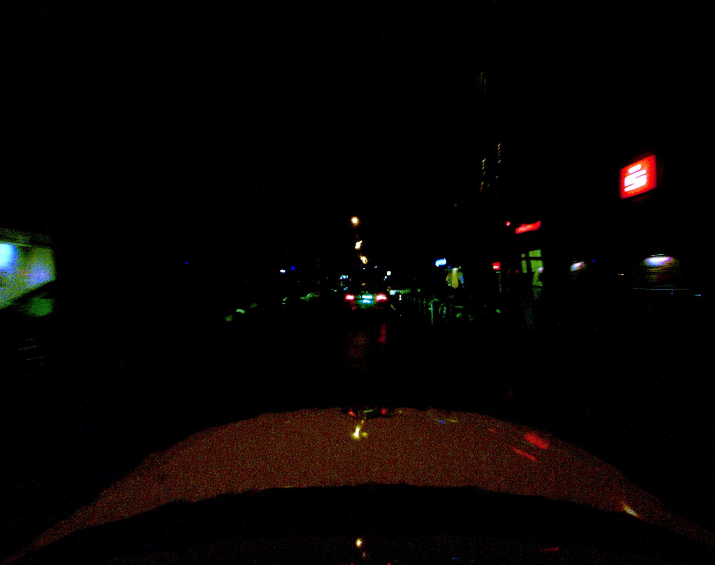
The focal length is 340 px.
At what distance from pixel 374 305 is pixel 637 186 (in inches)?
419

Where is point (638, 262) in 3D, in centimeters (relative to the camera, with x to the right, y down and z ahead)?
(965, -68, 1157)

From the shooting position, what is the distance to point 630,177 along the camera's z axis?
8.87 m

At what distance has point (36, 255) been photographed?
10.2 meters

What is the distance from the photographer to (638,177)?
861 centimetres

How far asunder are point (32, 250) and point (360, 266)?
1161 centimetres

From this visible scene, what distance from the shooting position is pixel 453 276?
41729mm

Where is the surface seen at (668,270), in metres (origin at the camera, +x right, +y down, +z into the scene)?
(10.21, -0.39, 11.04)

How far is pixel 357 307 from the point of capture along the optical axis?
16.5 metres

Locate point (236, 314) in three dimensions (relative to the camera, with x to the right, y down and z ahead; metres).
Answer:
(-5.00, 1.29, 14.25)

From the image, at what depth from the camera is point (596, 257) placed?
1048 cm

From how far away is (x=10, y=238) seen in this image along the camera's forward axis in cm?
974

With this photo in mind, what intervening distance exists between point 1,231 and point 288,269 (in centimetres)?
3152

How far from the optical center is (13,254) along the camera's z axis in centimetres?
974

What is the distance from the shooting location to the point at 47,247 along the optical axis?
10219mm
